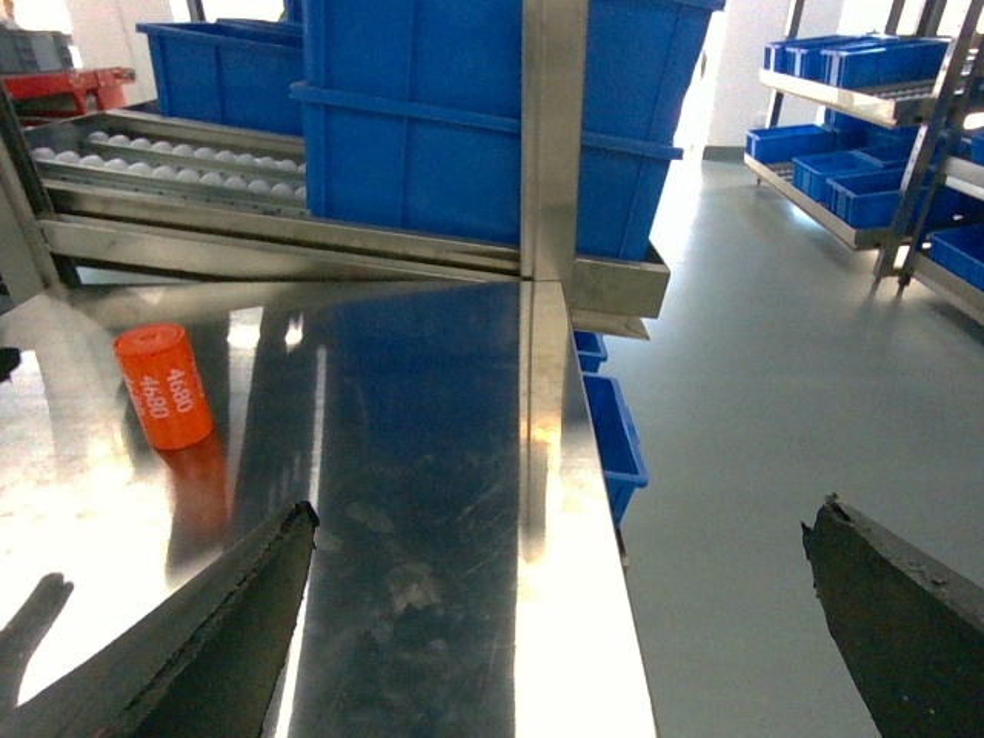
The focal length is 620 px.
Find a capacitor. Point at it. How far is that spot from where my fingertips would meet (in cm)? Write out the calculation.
Where the fingertips would meet: at (556, 524), depth ≈ 10.1 cm
Capacitor: at (160, 386), depth ≈ 43.0 cm
Ahead = object depth - fingertip depth = 43.0 - 10.1 = 32.9 cm
Right of the fingertips ≈ -24.6 cm
Down from the fingertips ≈ -2.2 cm
Total distance = sqrt(ahead^2 + right^2 + down^2) = sqrt(32.9^2 + (-24.6)^2 + (-2.2)^2) = 41.1 cm
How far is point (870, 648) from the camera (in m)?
0.085
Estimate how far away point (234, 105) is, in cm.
117.1
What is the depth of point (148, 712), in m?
0.065
